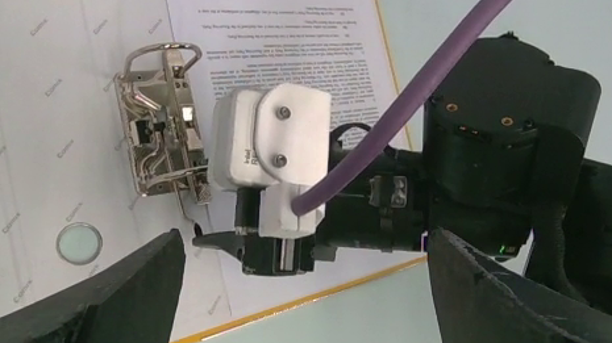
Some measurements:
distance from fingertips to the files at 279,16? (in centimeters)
The straight-line distance between the gripper tips and the files at 279,16 is 35.0 cm.
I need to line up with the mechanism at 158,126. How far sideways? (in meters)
Relative to the jaws, the side-to-side position of the mechanism at 158,126 is 0.109 m to the left.
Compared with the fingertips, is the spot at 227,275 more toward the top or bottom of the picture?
The spot at 227,275 is closer to the bottom edge than the fingertips.
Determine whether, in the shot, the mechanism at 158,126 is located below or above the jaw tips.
The mechanism at 158,126 appears above the jaw tips in the shot.
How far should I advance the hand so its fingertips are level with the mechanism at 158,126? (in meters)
Projected onto the approach axis, the distance from the fingertips to the mechanism at 158,126 comes to 0.189 m.
